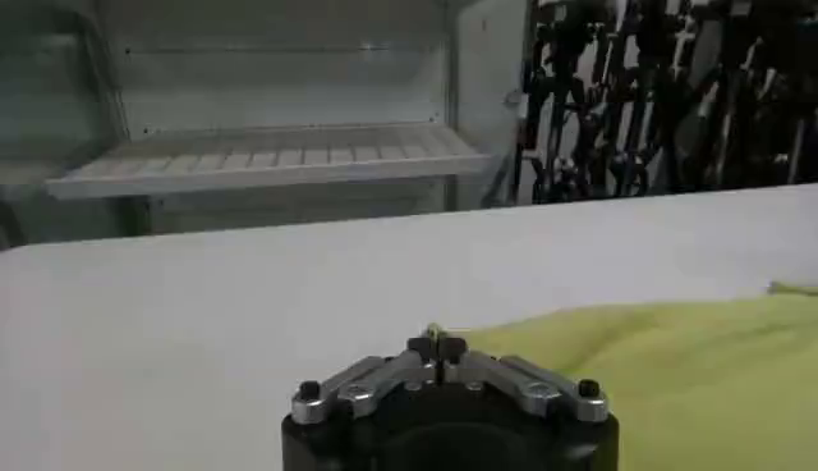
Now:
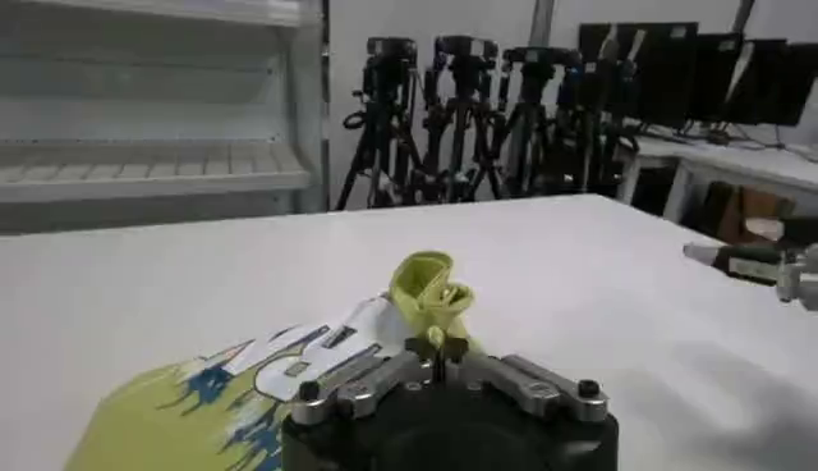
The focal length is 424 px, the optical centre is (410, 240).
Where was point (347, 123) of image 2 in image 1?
[508, 101]
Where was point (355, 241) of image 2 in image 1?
[640, 238]
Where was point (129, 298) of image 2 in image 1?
[440, 304]
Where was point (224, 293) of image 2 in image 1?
[542, 303]
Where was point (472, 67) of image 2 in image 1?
[663, 28]
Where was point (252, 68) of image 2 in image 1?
[415, 46]
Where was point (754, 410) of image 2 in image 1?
out of view
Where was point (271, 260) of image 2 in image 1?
[562, 260]
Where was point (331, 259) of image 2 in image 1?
[631, 261]
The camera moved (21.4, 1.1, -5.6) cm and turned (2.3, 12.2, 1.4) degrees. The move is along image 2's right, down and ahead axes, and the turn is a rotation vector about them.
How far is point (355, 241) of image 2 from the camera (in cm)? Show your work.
Same point in image 1: (640, 238)
Lens distortion: small
Corrected for the turn = (640, 238) rotated by (-2.3, -12.2, -1.4) degrees = (534, 250)
Shift in x = 534 - 355 = 179 px
Pixels from centre = 534 - 410 = 124 px
Depth = (focal length × move right - pixels from centre × move ahead) / shift = (424 × 21.4 - 124 × (-5.6)) / 179 = (9073.6 - (-694.4)) / 179 = 9768 / 179 = 54.6 cm
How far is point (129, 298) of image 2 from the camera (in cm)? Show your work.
Same point in image 1: (440, 304)
Lens distortion: small
Corrected for the turn = (440, 304) rotated by (-2.3, -12.2, -1.4) degrees = (351, 322)
Shift in x = 351 - 129 = 222 px
Pixels from centre = 351 - 410 = -59 px
Depth = (focal length × move right - pixels from centre × move ahead) / shift = (424 × 21.4 - (-59) × (-5.6)) / 222 = (9073.6 - 330.4) / 222 = 8743.2 / 222 = 39.4 cm
